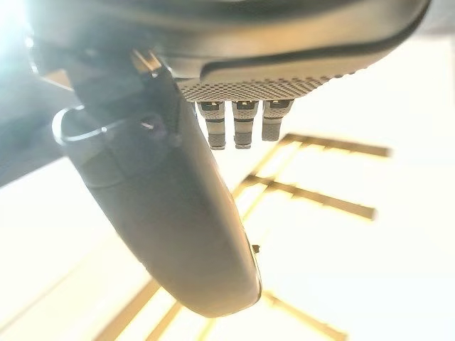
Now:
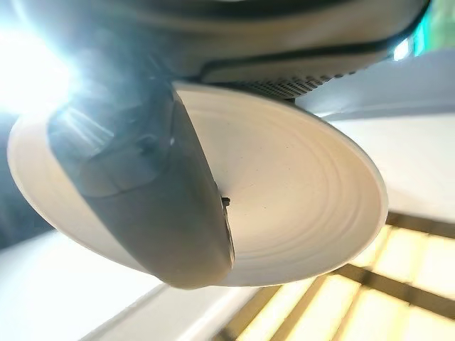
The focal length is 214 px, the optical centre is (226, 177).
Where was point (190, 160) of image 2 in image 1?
moved
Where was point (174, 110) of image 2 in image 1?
on the gripper
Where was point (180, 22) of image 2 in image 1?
on the gripper
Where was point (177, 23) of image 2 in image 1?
on the gripper
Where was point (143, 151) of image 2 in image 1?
moved
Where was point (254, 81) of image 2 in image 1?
on the gripper
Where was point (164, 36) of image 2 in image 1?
on the gripper
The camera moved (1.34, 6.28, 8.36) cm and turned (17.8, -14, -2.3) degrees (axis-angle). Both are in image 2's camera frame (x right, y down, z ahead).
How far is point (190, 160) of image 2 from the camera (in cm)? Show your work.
Same point in image 1: it moved, so can't triangulate
Estimated depth ≈ 5.8 cm
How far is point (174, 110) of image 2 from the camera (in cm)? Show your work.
Same point in image 1: it moves with the camera, so can't triangulate
Estimated depth ≈ 5.7 cm
